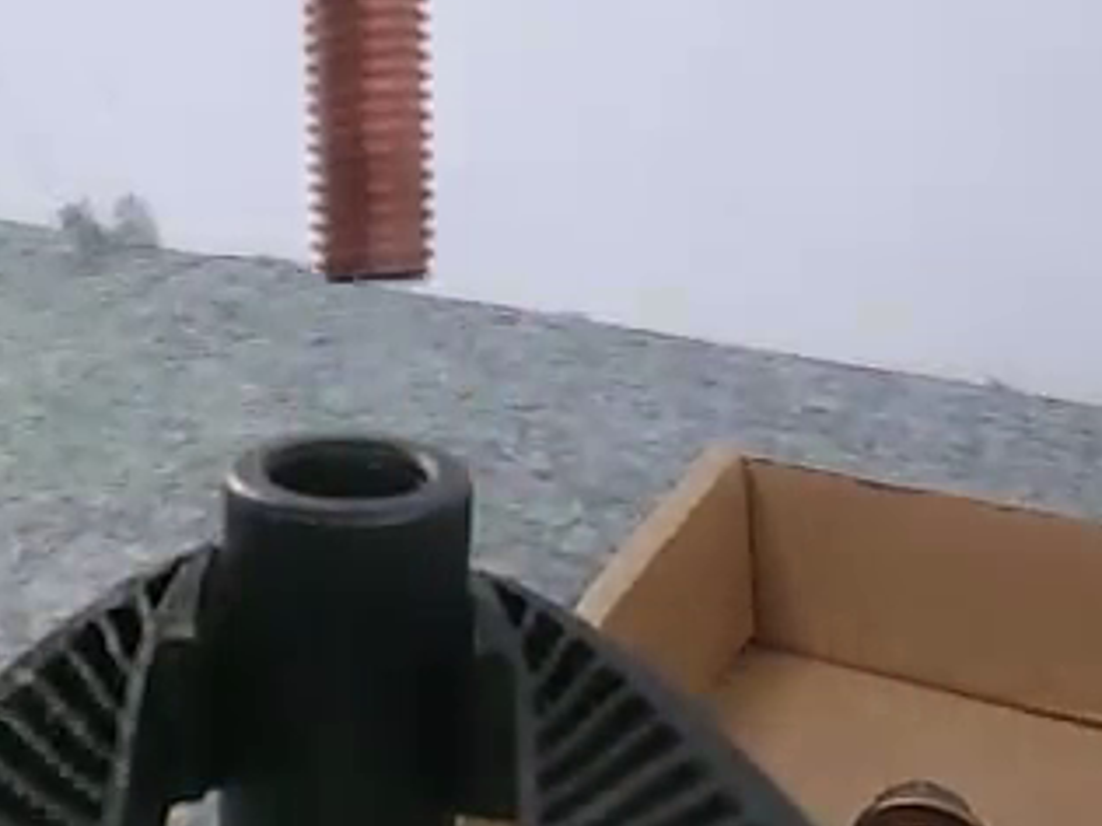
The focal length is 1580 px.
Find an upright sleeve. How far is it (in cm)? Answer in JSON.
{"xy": [344, 747], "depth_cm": 11.2}
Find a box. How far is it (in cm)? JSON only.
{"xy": [967, 572], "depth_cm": 27.2}
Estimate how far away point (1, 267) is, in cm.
50.8
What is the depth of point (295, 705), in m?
0.112
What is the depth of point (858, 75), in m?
0.415
